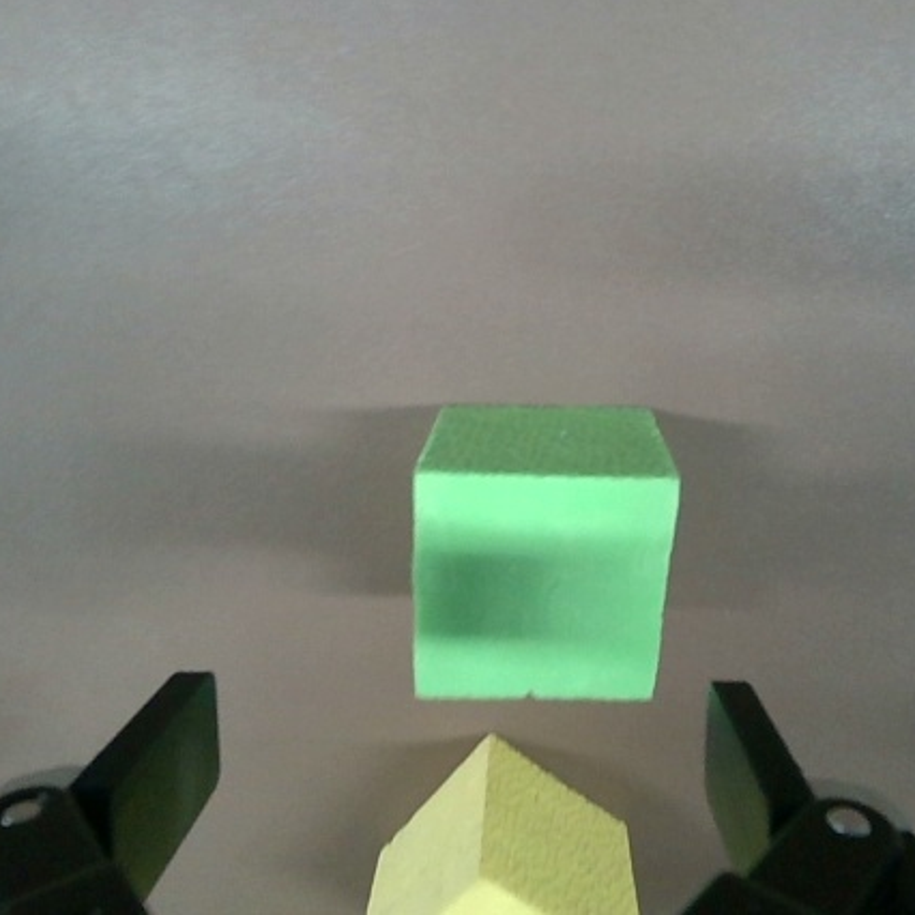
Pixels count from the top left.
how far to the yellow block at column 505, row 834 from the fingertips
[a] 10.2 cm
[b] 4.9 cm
a

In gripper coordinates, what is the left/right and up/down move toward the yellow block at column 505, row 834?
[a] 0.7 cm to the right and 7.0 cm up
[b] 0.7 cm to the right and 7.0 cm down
b

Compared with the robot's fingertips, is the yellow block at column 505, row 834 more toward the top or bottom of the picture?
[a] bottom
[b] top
a

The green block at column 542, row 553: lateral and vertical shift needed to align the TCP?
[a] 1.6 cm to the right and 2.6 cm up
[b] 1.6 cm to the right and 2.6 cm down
a

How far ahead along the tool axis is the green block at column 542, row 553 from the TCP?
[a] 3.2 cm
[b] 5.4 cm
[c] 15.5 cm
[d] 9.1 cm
a

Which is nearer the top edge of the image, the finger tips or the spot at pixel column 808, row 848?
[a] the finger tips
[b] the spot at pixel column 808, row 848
a

